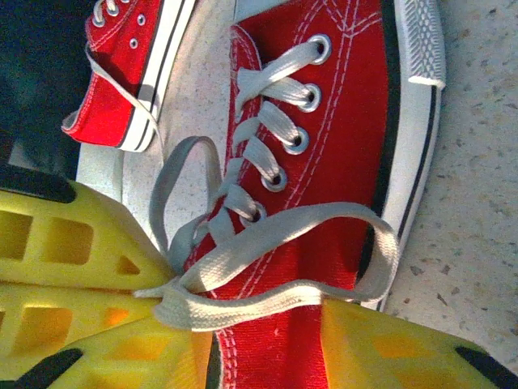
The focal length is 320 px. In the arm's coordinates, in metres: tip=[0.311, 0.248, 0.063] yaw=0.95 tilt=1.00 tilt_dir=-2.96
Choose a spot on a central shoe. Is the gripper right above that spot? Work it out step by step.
Central shoe: pixel (340, 122)
Spot straight below the gripper: (264, 315)
Gap right in the image ≈ 0.016 m
Gap up in the image ≈ 0.060 m
Image right, in the arm's axes = (cos(yaw), sin(yaw)) = (cos(0.95), sin(0.95)) = (0.582, 0.813)
Image up, in the arm's axes = (-sin(yaw), cos(yaw)) = (-0.813, 0.582)
Move = gap right × image right + gap up × image up = 0.016 × (0.582, 0.813) + 0.060 × (-0.813, 0.582) = (-0.039, 0.048) m
Goal = tip + move = (0.311, 0.248) + (-0.039, 0.048) = (0.272, 0.296) m
Length of the move = √((-0.039)² + 0.048²) = 0.062 m
Lined up (within 0.02 m)? 0.062 ≥ 0.02, so no
